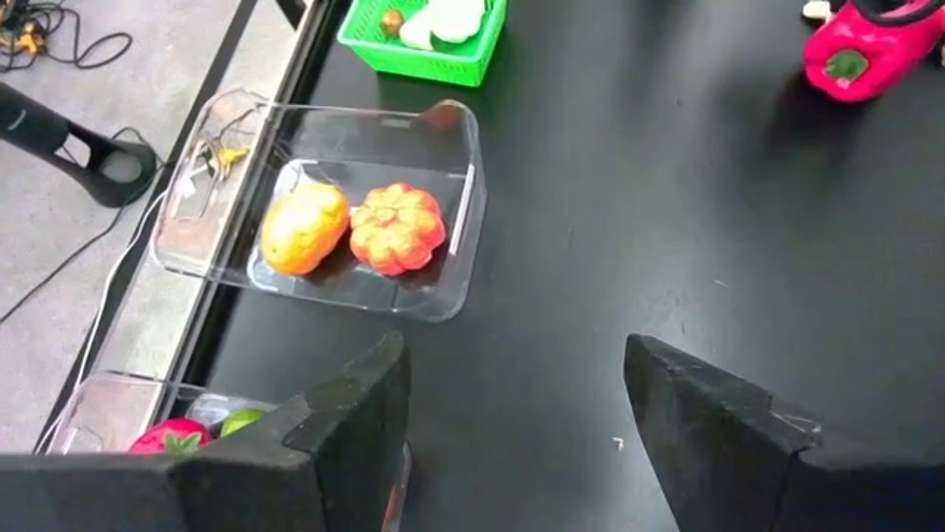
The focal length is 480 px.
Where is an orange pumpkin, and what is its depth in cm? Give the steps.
Pixel: (399, 231)
Opposite edges: (369, 265), (424, 192)
Span in the image = √((424 − 369)² + (265 − 192)²) = 91 px
Real span ≈ 7.8 cm
Depth = focal length × real span / span in the image = 480 × 7.8 / 91 = 41.1 cm
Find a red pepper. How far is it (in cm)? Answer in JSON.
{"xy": [861, 53], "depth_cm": 37.0}
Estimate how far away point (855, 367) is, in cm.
35.9
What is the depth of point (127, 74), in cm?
185.7
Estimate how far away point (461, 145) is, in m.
0.436
